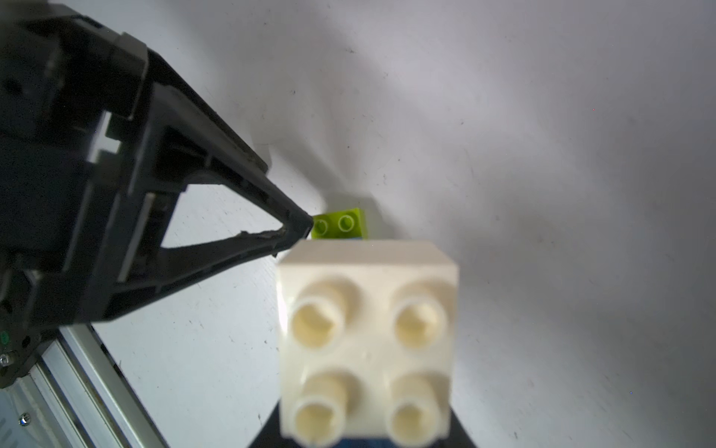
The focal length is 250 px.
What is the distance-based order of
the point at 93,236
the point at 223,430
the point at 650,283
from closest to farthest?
the point at 93,236
the point at 650,283
the point at 223,430

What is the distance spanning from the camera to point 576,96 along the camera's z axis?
145 millimetres

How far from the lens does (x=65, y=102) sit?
7.3 cm

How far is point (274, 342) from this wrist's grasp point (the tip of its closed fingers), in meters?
0.104

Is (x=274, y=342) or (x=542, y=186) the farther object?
(x=274, y=342)

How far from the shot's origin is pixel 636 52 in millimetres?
141

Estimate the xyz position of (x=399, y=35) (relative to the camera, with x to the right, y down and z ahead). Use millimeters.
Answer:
(27, -113, 162)

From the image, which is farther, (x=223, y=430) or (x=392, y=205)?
(x=223, y=430)

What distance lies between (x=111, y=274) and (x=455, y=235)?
0.155m

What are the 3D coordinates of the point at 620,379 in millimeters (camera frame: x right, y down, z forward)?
(147, 81, 140)

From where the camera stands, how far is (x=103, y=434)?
7.95 inches

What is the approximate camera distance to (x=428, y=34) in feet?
0.520

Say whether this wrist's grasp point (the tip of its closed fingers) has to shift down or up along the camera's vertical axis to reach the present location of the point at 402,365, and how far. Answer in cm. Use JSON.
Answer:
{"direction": "up", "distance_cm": 2.0}

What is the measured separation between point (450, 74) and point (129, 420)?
1.092ft

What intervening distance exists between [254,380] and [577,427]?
20.2cm

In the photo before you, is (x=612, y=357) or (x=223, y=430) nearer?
(x=612, y=357)

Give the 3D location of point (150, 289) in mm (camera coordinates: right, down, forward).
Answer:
(-71, 21, 86)

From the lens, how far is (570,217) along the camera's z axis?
0.145 m

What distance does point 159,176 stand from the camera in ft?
0.223

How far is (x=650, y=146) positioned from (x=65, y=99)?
0.840 ft

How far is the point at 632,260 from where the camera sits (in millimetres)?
140

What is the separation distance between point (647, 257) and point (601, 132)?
0.069m

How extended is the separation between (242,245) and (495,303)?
5.66 inches

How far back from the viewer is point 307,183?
171 millimetres

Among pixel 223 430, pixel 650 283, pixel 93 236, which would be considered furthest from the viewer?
pixel 223 430

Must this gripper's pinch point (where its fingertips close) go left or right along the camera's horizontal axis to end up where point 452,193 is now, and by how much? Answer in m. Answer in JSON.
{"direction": "right", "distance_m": 0.058}

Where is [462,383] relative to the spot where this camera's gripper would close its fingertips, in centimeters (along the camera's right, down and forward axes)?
(6.3, 4.1, 5.9)
